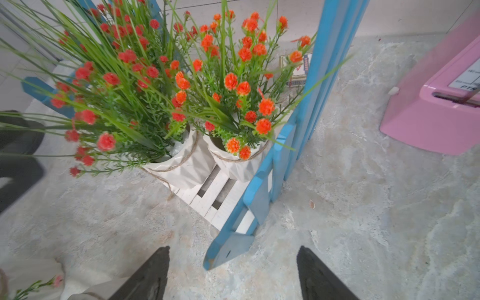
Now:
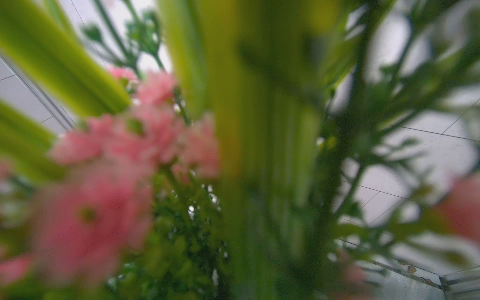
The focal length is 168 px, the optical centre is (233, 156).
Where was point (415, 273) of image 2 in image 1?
out of view
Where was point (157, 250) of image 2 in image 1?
moved
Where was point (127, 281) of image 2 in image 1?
moved
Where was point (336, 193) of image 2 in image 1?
moved
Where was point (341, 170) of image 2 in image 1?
moved
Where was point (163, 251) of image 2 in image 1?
moved
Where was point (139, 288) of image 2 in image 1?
moved
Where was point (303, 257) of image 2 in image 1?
moved
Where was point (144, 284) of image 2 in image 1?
moved
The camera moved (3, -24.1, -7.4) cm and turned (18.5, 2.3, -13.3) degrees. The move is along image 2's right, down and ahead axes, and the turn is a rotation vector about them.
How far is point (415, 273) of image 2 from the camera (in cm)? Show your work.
Same point in image 1: out of view, so can't triangulate
Depth by eye: about 39.8 cm
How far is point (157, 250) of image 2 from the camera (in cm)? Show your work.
Same point in image 1: it moved, so can't triangulate
Depth by eye: about 7.9 cm
